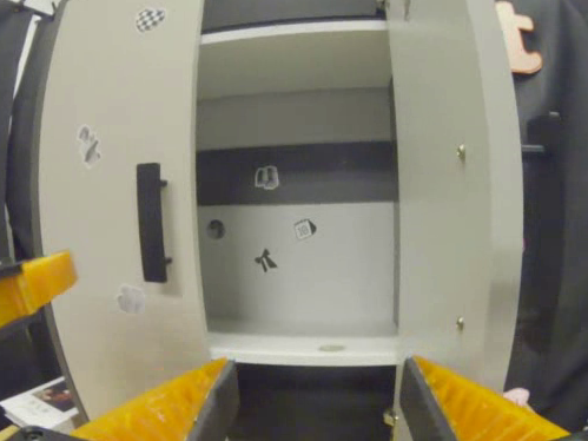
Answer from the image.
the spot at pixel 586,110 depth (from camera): 0.794 metres
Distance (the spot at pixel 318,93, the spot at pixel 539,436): 0.674 metres
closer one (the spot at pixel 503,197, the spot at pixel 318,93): The spot at pixel 503,197
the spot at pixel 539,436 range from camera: 0.073 metres
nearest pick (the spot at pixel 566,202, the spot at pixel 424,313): The spot at pixel 424,313
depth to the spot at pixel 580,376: 0.849 metres
